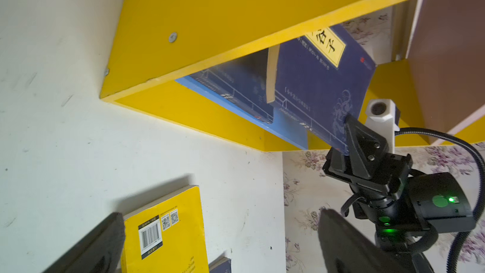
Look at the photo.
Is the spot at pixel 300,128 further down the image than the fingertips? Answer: no
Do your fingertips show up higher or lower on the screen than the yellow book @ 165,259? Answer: higher
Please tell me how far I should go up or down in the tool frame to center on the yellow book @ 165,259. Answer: down: 222 mm
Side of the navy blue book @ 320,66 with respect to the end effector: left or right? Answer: right
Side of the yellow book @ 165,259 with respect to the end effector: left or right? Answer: left
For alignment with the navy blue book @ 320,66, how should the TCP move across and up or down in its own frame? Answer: right: 110 mm, up: 25 mm
